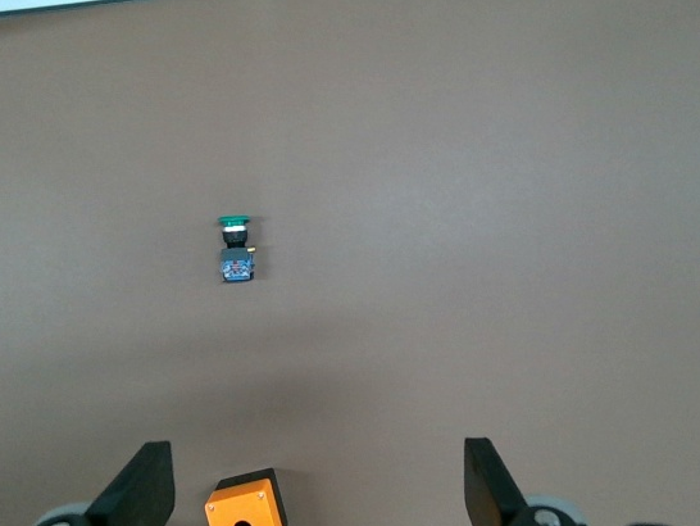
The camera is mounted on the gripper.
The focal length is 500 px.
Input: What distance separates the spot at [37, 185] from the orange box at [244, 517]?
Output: ~48 centimetres
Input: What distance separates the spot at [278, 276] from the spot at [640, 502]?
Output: ~54 centimetres
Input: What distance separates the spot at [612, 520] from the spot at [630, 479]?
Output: ~6 centimetres
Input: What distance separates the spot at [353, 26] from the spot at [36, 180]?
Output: ~44 centimetres
